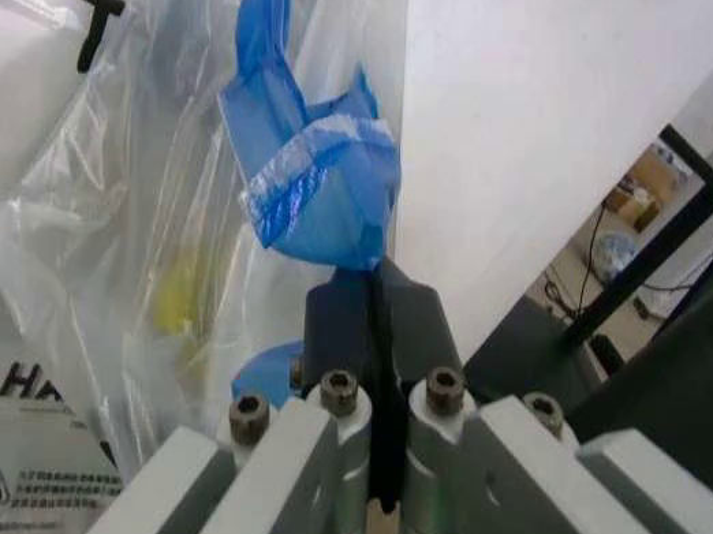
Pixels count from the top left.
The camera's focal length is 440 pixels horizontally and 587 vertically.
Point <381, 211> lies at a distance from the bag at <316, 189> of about 19 mm.
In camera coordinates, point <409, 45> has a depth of 346 mm.
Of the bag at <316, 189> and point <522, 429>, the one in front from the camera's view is point <522, 429>.
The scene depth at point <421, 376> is 96 mm.
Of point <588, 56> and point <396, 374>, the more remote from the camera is point <588, 56>.
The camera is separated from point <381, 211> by 128 mm.
